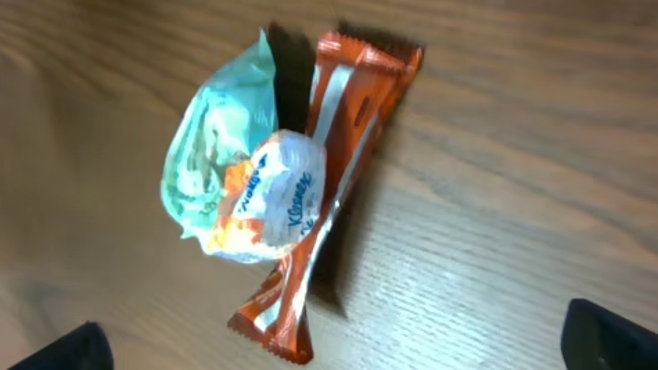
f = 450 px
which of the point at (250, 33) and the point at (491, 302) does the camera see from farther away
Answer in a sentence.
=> My answer is the point at (250, 33).
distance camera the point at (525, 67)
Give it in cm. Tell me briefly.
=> About 19.2 cm.
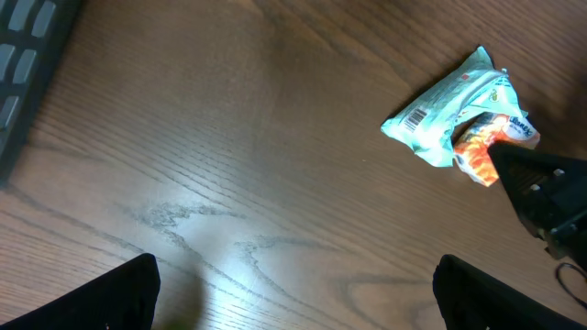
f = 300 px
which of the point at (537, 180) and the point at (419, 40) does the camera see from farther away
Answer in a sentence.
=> My answer is the point at (419, 40).
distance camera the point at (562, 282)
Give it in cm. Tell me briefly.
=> About 36.9 cm.
